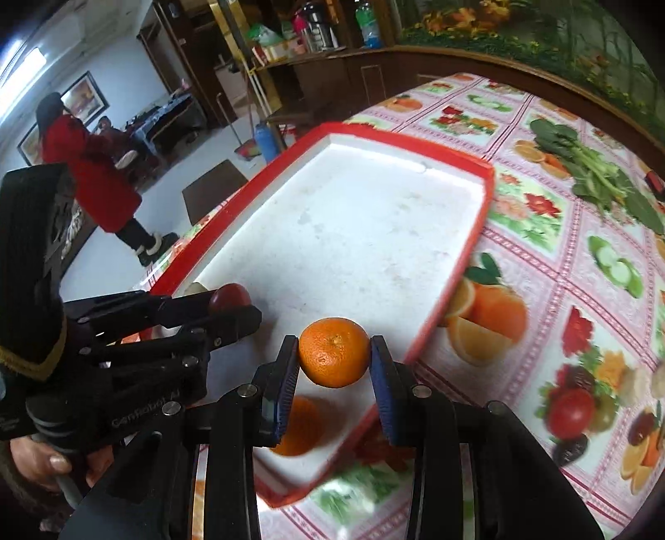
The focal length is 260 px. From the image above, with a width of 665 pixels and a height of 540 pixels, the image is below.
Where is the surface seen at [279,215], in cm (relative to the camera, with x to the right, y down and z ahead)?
(-4.9, -5.9, 23.6)

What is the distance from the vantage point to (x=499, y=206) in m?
0.188

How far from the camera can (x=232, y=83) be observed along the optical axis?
3.084 meters

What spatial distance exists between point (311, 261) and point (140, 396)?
0.154 m

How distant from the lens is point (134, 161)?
2.275 meters

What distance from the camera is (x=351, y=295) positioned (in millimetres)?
175

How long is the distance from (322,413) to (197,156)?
10.383 ft

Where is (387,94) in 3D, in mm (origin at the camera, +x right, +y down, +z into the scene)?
(309, -995, 1105)

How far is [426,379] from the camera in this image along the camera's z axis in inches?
5.35

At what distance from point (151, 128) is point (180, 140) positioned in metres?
0.725

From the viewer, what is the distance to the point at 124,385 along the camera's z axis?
66mm

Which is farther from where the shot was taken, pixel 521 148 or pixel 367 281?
pixel 521 148

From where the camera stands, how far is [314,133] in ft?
0.857

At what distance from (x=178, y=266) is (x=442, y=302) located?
8.46 inches

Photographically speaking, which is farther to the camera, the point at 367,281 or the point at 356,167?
the point at 356,167

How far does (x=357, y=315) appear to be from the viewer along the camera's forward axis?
6.55 inches

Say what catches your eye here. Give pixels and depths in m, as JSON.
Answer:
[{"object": "orange", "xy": [333, 352], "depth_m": 0.103}]

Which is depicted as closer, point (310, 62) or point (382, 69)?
point (382, 69)
